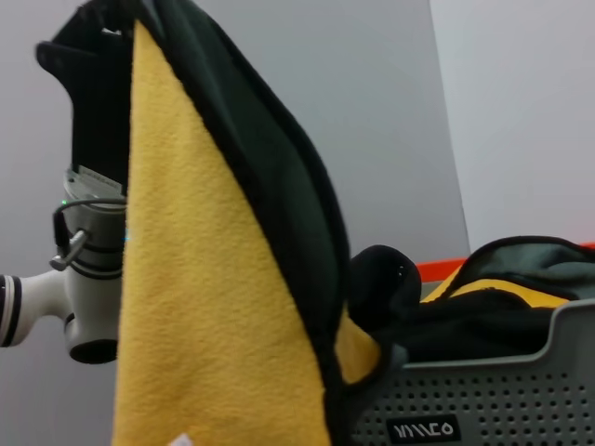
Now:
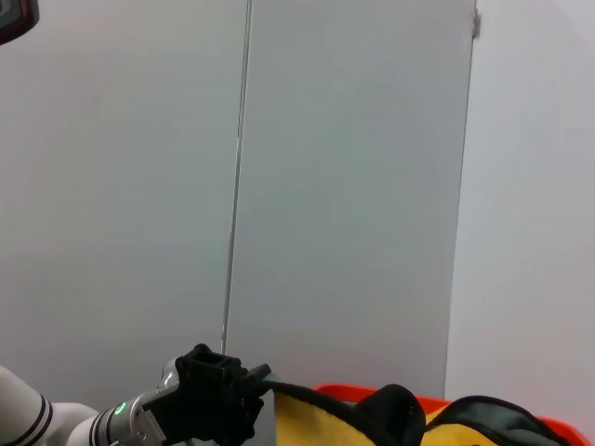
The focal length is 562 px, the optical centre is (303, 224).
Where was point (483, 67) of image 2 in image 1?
out of view
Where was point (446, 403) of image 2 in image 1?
[463, 261]
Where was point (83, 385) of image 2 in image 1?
[34, 349]
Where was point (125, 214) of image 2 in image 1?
[19, 143]
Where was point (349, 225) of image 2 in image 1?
[298, 87]
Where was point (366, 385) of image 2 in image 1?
hidden
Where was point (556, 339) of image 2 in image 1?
[581, 139]
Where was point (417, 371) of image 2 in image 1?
[431, 239]
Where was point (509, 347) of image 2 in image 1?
[529, 174]
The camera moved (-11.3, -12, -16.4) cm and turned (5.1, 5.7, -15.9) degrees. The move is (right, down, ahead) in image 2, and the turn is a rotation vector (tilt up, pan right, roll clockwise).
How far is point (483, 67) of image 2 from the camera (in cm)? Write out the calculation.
Same point in image 1: out of view, so can't triangulate
Depth by eye ≈ 96.4 cm
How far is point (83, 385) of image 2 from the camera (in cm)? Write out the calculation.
Same point in image 1: (34, 349)
Lens distortion: small
With the camera's turn undone = (34, 349) rotated by (-5.1, -5.7, 15.9) degrees = (-77, 317)
Parallax in x = -77 - 83 = -160 px
Pixels from centre = -77 - 303 = -380 px
Depth = (focal length * move right - pixels from centre * move ahead) / parallax = (562 * (-11.3) - (-380) * (-16.4)) / (-160) = (-6350.6 - 6232) / (-160) = -12582.6 / (-160) = 78.6 cm
